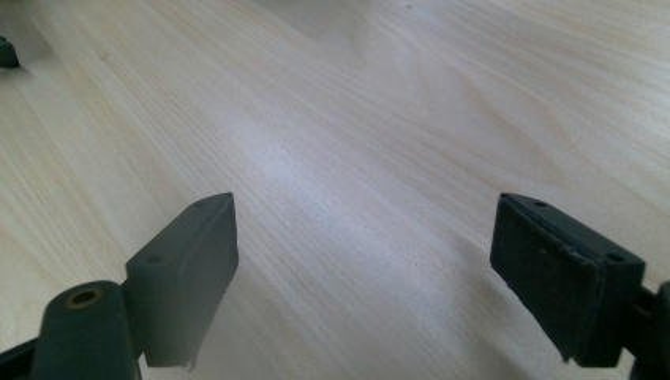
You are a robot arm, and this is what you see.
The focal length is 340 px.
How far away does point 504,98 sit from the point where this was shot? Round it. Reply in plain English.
Somewhere near 14 centimeters.
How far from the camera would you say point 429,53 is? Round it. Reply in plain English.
Looks like 16 centimeters.
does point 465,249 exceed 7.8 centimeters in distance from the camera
Yes
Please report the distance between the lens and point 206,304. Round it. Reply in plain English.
I'd estimate 8 centimeters.
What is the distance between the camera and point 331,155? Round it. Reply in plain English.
It's about 14 centimeters away.
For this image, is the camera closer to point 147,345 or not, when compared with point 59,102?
Yes
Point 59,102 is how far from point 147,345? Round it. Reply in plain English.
I'd say 16 centimeters.
